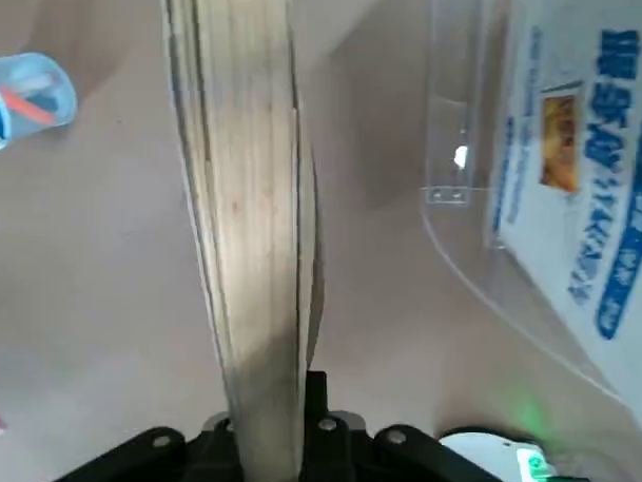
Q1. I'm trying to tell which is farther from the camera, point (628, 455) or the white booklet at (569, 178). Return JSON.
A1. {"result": "point (628, 455)"}

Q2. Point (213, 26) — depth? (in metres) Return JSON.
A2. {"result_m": 0.077}

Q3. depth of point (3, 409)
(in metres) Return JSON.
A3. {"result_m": 0.952}

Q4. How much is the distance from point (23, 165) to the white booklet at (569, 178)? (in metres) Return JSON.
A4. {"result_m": 0.637}

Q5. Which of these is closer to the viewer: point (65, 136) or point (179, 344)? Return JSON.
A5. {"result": "point (65, 136)"}

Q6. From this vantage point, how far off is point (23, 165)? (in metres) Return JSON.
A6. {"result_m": 0.550}

